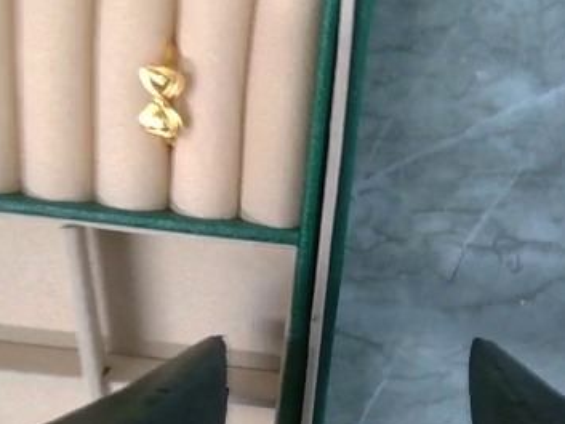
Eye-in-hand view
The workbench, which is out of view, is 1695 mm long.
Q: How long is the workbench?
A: The workbench is 1695 mm long.
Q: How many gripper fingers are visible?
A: Two gripper fingers are visible.
Q: In three-dimensional space, how far apart are the green box @ [320, 240] and pixel [55, 404]? In cm, please. Roughly is fine. Use a full sentence.
A: Taking depth into account, the green box @ [320, 240] and pixel [55, 404] are 9 cm apart.
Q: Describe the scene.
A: A green jewelry box with a beige lining sits on a blue-grey, marble-like surface. A gold ring is held between padded rolls in its upper section, and empty compartments lie below. Two dark gripper fingers show at the bottom of the view.
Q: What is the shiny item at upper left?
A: A gold ring
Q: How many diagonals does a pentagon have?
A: A pentagon has five diagonals.
